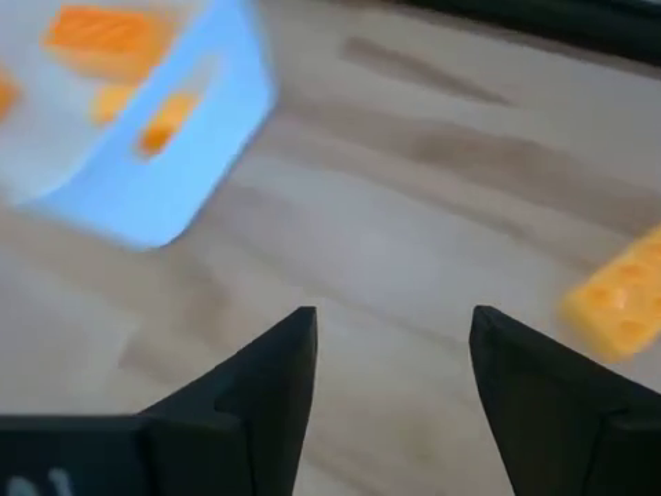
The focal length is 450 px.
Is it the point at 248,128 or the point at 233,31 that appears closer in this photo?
the point at 233,31

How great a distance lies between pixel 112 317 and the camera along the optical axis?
0.757 feet

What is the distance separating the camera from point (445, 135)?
229 millimetres

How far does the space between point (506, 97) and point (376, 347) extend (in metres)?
0.146

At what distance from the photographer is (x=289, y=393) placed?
77mm

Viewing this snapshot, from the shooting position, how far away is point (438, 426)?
184 millimetres

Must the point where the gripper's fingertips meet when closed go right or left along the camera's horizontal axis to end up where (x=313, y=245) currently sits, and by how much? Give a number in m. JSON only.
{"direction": "left", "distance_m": 0.024}

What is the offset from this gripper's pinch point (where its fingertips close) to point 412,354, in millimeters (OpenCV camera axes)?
(20, 28, 88)

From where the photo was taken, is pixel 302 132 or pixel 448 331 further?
pixel 302 132

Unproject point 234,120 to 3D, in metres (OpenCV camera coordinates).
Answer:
(-0.047, -0.063, 0.225)

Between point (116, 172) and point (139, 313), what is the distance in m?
0.083

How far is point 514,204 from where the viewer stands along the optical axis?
0.210 meters

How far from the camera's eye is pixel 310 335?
0.091m

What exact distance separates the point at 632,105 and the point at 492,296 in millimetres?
123

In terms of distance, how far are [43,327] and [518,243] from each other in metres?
0.242

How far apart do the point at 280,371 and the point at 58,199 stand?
0.136 metres

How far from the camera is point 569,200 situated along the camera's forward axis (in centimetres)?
20.5

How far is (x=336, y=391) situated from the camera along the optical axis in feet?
0.647

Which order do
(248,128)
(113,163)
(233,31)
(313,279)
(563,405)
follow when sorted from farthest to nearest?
(248,128) > (313,279) > (233,31) > (113,163) > (563,405)

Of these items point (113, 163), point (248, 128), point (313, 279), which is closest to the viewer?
point (113, 163)

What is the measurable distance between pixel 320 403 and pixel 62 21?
0.860 ft

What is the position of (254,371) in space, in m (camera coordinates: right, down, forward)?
(-0.012, 0.019, 0.071)

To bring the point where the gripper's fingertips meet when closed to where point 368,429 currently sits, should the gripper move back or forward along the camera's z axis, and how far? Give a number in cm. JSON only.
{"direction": "forward", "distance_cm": 8.1}

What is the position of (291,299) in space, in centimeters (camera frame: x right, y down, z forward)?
(-1.8, 2.5, 21.6)

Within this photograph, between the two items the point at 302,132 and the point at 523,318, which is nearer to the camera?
the point at 523,318

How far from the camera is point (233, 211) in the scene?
0.237 m

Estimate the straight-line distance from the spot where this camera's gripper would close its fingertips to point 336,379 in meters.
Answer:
0.100
